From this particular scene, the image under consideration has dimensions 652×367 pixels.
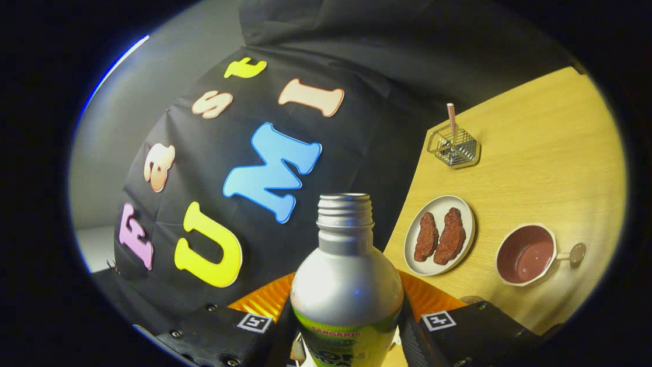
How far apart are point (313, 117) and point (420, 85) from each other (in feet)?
1.69

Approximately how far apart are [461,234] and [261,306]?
0.34 m

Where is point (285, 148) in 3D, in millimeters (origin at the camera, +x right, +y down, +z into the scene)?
(-148, -146, 667)

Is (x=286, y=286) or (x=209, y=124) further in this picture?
(x=209, y=124)

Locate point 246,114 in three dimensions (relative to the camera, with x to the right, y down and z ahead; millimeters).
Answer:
(-333, -329, 698)

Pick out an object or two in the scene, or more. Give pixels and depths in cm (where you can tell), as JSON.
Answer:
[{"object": "silver metal bottle", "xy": [345, 288], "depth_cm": 7.7}, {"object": "oval plate", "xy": [439, 235], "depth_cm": 32.7}, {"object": "wooden table", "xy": [553, 153]}, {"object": "maroon-lined cup", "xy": [526, 254]}]

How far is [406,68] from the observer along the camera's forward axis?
2.105 feet

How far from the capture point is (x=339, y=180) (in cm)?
65.3

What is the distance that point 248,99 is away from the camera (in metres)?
0.72

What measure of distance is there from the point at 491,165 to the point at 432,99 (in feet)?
1.96

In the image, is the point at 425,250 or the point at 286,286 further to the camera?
the point at 425,250

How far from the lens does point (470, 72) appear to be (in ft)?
1.52

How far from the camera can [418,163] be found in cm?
64.8

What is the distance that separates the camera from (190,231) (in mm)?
551

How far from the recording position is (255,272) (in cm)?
54.1

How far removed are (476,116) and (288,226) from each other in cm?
75.2

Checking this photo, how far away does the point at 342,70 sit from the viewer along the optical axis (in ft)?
2.59

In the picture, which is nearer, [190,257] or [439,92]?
[190,257]
